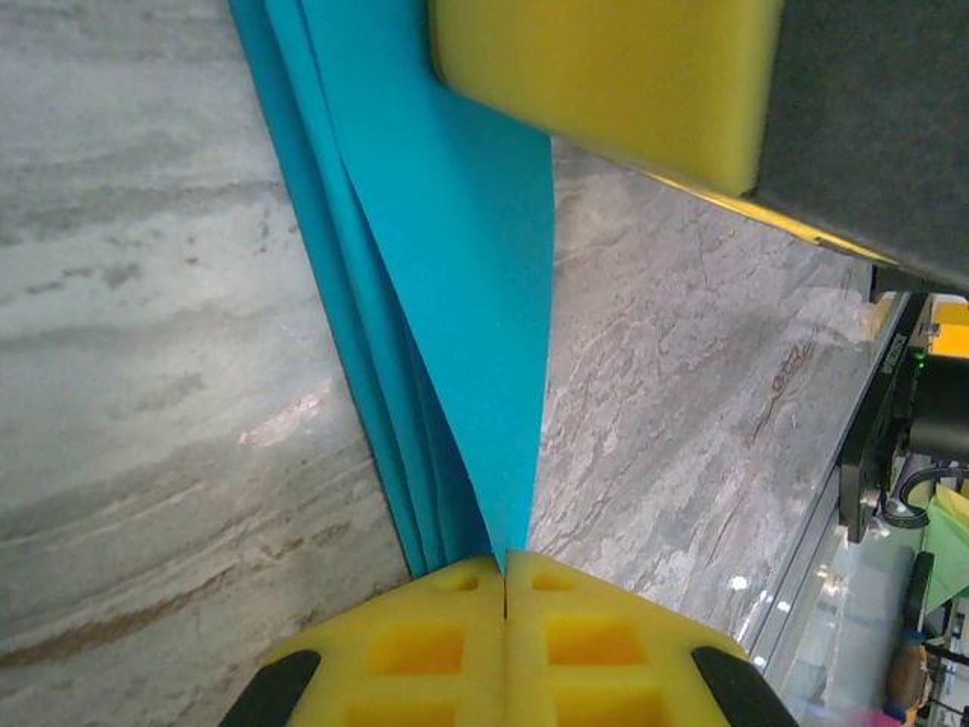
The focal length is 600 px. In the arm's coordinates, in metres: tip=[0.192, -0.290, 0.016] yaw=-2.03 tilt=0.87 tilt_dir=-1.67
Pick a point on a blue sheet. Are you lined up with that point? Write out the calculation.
Blue sheet: at (421, 190)
Where the gripper would land if it went straight down: (471, 573)
Offset right in the image ≈ -0.012 m
Offset up in the image ≈ 0.059 m
Image right, in the arm's axes = (cos(yaw), sin(yaw)) = (cos(-2.03), sin(-2.03)) = (-0.443, -0.896)
Image up, in the arm's axes = (-sin(yaw), cos(yaw)) = (0.896, -0.443)
Move = offset right × image right + offset up × image up = -0.012 × (-0.443, -0.896) + 0.059 × (0.896, -0.443) = (0.058, -0.015) m
Goal = tip + move = (0.192, -0.290) + (0.058, -0.015) = (0.250, -0.305) m
Distance to move = √(0.058² + (-0.015)²) = 0.060 m
Lined up (within 0.02 m)? 0.060 ≥ 0.02, so no
